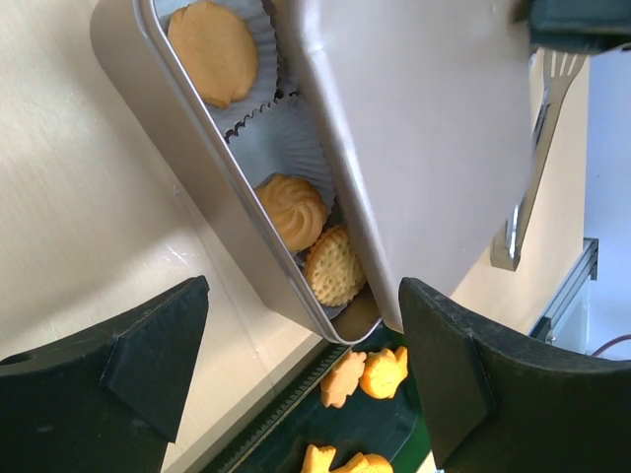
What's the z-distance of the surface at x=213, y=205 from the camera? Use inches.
I'd estimate 6.7 inches.
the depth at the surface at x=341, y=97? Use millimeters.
Estimated at 149 millimeters.
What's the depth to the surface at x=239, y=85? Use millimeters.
Looks like 168 millimeters.
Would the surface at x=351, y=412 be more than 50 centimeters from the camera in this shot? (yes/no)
no
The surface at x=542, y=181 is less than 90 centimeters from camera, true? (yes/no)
yes
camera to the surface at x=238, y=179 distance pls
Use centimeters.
I'd estimate 14.0 centimeters.
